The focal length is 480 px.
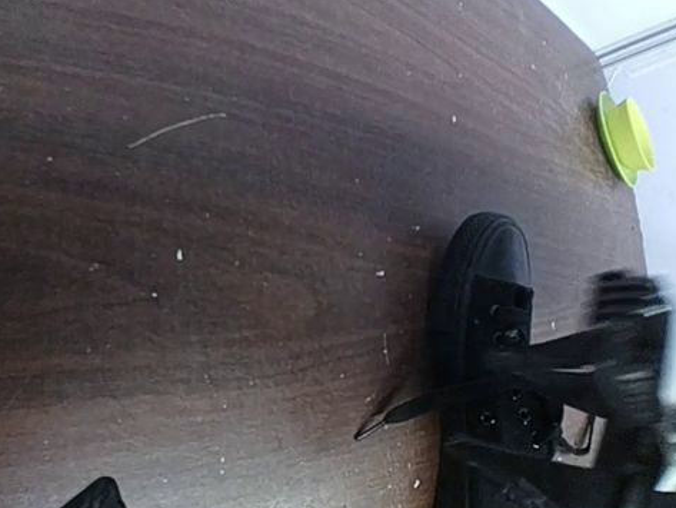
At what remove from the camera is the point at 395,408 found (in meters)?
0.27

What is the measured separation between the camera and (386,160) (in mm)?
302

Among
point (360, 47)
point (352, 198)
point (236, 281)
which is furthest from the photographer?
point (360, 47)

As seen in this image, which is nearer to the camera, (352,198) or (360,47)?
(352,198)

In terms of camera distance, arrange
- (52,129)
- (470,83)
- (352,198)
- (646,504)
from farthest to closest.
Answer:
(470,83), (352,198), (52,129), (646,504)

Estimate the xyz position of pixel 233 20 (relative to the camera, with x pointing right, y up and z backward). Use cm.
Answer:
(-5.7, 13.2, -24.6)

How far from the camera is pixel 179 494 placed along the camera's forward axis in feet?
0.60

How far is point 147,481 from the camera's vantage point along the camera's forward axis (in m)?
0.18

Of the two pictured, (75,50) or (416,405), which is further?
(416,405)

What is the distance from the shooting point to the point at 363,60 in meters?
0.31

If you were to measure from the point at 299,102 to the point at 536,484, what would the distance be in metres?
0.23

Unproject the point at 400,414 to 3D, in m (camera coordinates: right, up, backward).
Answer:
(0.038, -0.094, -0.272)

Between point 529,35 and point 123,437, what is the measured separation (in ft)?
1.94

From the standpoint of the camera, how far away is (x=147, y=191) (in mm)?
200

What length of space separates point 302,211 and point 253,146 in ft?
0.14

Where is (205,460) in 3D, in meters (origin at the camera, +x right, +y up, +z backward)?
(-0.058, -0.091, -0.194)

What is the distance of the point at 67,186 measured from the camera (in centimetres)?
17.7

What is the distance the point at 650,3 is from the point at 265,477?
0.86m

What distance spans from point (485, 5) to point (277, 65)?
1.062 feet

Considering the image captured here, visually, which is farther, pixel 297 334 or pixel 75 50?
pixel 297 334

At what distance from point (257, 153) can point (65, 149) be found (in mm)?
98

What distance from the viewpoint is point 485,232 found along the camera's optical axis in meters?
0.29

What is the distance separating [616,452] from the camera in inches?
6.42
